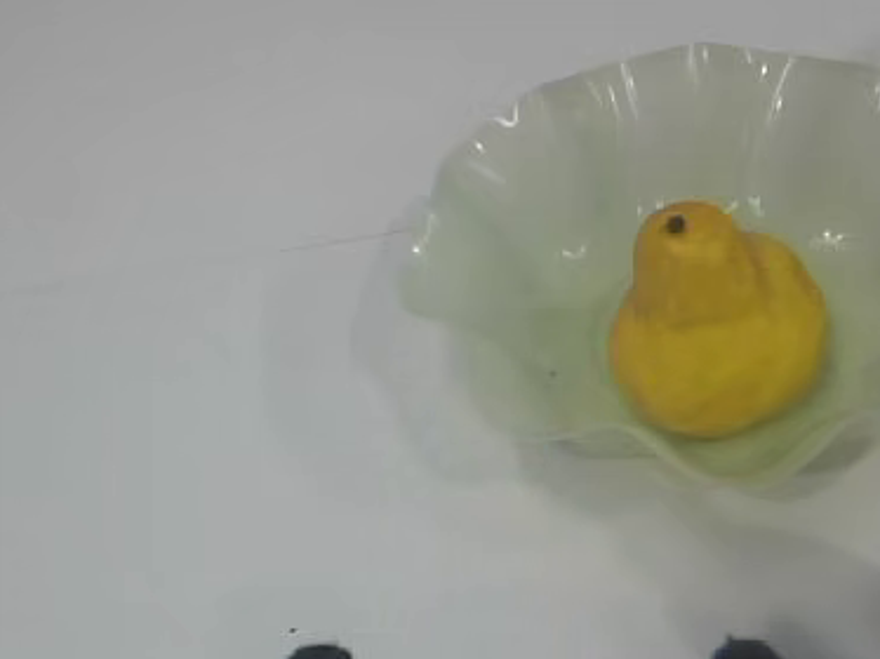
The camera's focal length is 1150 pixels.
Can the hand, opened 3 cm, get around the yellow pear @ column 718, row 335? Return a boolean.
false
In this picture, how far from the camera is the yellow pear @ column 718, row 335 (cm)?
36.9 cm
